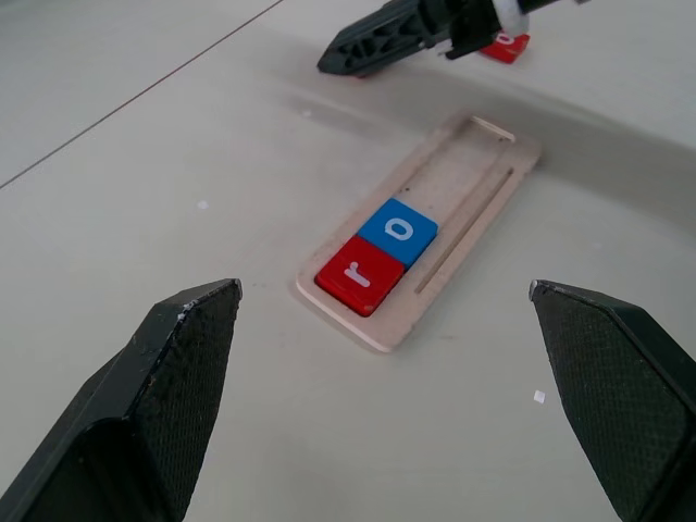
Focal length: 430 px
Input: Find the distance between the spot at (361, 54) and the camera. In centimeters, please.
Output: 26.9 cm.
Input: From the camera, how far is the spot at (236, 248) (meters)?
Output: 0.205 m.
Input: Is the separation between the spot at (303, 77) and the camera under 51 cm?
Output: Yes.
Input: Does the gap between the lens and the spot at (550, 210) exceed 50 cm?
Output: No.
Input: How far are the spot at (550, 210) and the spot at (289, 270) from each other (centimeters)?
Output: 14.4 cm.
